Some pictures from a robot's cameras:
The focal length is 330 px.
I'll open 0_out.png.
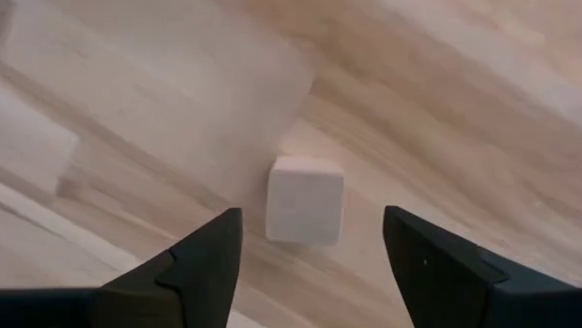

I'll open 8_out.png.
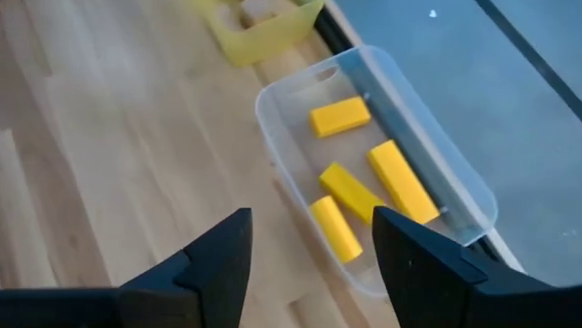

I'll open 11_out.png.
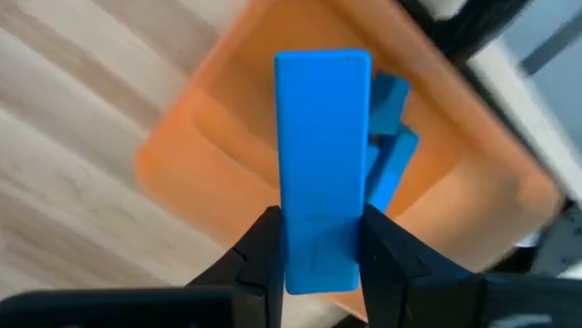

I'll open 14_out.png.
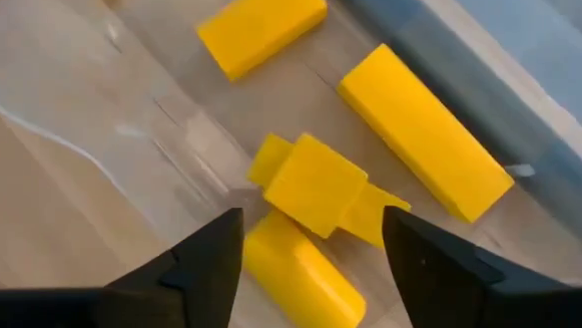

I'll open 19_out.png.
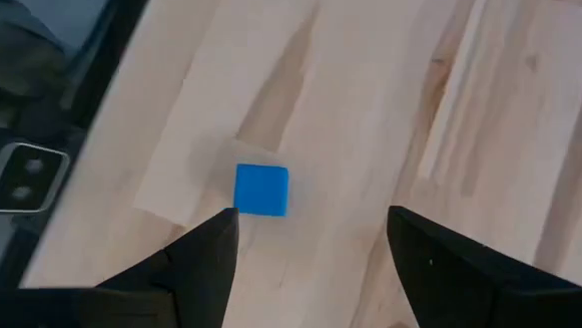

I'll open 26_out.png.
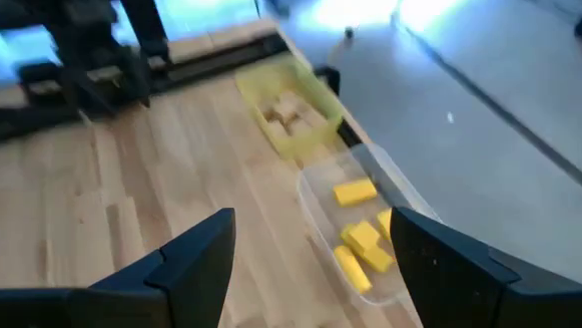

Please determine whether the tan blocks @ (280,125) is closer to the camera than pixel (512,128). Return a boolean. true
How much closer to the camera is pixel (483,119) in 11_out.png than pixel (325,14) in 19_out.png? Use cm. 8.5 cm
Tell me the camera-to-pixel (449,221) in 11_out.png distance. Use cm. 24.5 cm
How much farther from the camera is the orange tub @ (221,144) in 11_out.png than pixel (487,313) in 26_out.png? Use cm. 15.0 cm
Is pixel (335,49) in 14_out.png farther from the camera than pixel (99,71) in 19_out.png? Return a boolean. false
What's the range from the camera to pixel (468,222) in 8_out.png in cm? 33.1 cm
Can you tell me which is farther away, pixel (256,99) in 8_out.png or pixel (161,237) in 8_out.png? pixel (256,99) in 8_out.png
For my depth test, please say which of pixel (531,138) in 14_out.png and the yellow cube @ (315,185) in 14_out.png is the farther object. pixel (531,138) in 14_out.png
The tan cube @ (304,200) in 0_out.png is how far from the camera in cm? 12.6 cm
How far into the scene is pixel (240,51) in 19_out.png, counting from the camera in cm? 23.7 cm
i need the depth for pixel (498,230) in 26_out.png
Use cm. 141.3 cm
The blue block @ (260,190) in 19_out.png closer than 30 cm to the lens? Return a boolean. true
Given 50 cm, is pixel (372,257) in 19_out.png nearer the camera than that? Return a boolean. true
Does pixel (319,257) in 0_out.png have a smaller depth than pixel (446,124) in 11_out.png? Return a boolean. true
